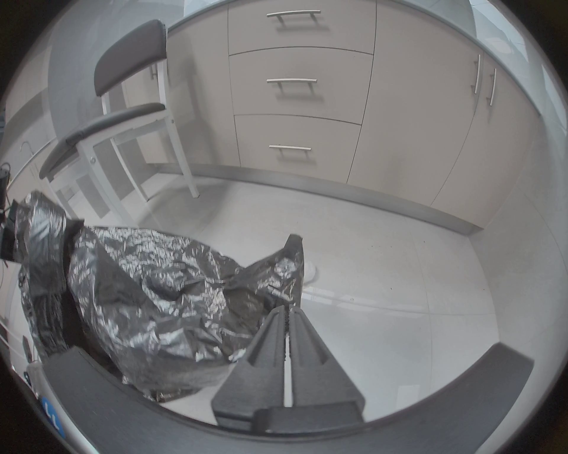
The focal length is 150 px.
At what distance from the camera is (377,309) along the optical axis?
0.343m

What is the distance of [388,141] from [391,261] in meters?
0.394

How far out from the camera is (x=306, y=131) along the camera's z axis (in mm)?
462

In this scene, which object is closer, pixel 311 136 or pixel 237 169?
pixel 311 136

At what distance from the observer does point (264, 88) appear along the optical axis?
38.9 centimetres

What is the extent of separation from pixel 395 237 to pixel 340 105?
1.671ft

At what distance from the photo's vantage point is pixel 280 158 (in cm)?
56.3

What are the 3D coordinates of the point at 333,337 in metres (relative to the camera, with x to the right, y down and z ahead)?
(0.116, 0.258, 0.303)

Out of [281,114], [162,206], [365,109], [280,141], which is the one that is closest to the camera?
[365,109]

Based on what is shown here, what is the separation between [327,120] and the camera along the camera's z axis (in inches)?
16.37

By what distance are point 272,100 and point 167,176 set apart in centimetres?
86.1

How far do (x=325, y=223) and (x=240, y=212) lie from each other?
336 mm

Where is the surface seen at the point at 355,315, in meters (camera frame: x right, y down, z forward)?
(0.181, 0.225, 0.337)

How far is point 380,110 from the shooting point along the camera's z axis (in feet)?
1.112

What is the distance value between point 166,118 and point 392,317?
95.1 cm

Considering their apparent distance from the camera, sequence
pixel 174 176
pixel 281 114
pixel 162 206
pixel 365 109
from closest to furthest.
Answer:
pixel 365 109
pixel 281 114
pixel 162 206
pixel 174 176

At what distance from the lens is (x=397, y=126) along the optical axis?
1.153ft

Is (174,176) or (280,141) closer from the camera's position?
(280,141)

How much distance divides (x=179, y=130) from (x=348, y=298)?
37.98 inches

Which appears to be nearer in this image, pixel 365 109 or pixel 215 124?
pixel 365 109

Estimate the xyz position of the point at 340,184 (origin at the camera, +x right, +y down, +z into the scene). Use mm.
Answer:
(233, -181, 607)

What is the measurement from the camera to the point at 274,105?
1.401ft

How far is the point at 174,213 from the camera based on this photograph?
0.592 meters
